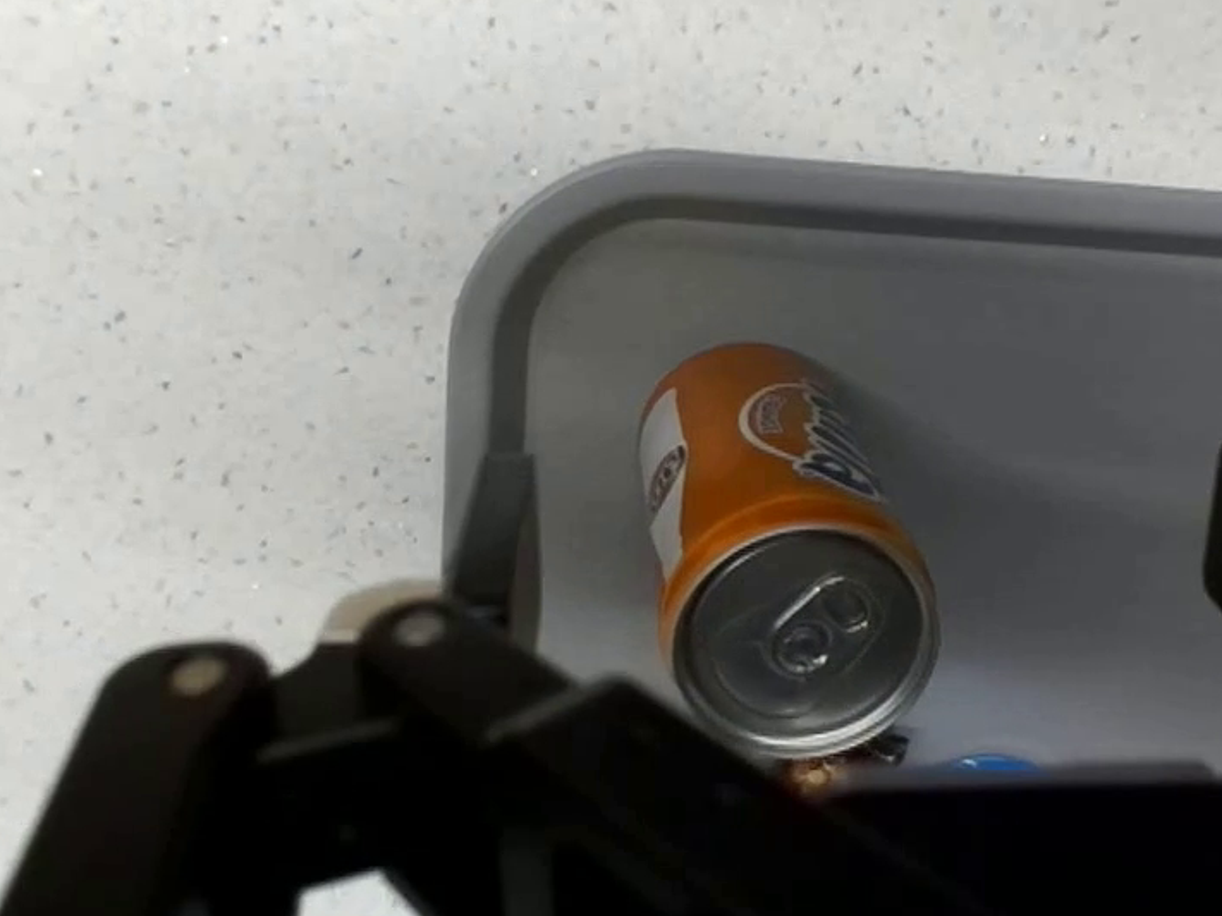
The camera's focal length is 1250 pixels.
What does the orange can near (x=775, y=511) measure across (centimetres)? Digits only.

5.0

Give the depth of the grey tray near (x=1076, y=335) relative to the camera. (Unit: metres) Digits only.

0.343

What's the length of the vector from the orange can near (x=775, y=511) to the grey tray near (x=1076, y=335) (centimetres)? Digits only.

14.0

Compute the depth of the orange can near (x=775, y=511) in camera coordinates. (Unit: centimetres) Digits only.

24.5

